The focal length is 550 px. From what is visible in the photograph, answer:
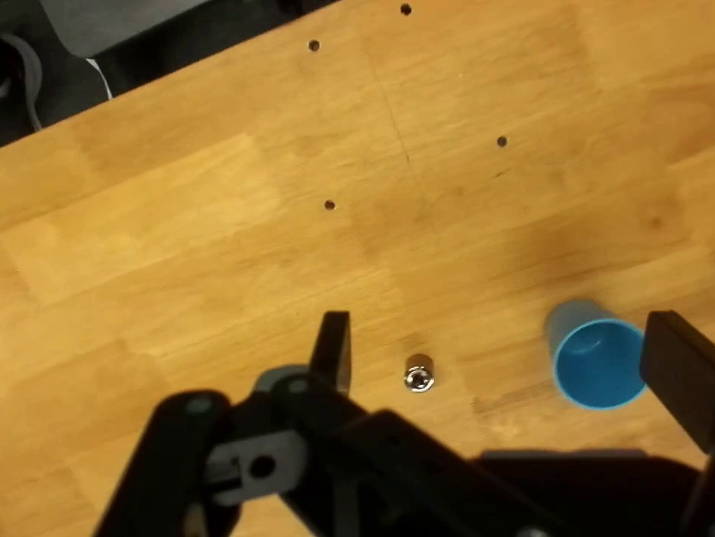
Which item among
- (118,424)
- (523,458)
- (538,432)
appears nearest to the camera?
(523,458)

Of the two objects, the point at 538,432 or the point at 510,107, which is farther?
the point at 538,432

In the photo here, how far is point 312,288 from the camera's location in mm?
511

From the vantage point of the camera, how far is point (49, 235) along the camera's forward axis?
537 millimetres

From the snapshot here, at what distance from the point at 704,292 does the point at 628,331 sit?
0.088 m

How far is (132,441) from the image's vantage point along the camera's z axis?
0.586 meters

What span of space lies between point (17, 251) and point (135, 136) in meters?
0.169

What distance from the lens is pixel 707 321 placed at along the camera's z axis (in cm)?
46.0

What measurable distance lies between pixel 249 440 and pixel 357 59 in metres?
0.397

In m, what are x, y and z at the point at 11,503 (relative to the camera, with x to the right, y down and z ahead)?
(-0.377, 0.257, 0.633)

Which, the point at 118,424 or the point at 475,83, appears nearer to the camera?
the point at 475,83

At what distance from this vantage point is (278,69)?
462 mm

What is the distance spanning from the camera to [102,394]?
57.7cm

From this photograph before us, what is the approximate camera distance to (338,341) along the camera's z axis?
0.445 ft

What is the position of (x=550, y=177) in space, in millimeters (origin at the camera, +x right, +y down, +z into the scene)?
(162, -77, 449)

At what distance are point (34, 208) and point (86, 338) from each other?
131mm

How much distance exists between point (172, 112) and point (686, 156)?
1.421 feet

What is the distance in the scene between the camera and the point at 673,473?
8.7 centimetres

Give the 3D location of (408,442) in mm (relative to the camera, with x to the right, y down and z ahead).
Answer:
(8, 28, 89)

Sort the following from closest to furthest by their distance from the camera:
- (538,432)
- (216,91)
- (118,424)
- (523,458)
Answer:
(523,458)
(216,91)
(538,432)
(118,424)

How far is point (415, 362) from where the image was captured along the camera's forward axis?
1.651ft

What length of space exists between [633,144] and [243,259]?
0.352 m

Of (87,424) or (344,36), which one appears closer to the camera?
(344,36)
